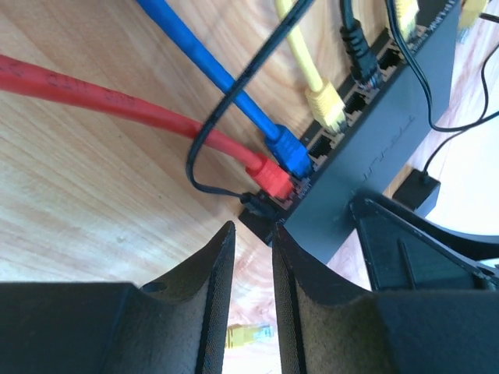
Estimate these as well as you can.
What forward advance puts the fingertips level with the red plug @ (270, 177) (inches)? I'd say 0.5 in.
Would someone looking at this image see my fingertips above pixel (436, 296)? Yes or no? Yes.
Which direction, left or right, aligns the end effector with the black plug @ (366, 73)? right
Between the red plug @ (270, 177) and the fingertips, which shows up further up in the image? In the image, the red plug @ (270, 177) appears further up.
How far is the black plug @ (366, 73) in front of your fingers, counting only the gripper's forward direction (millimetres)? I'd say 60 mm.
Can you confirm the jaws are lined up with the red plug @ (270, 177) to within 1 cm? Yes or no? No
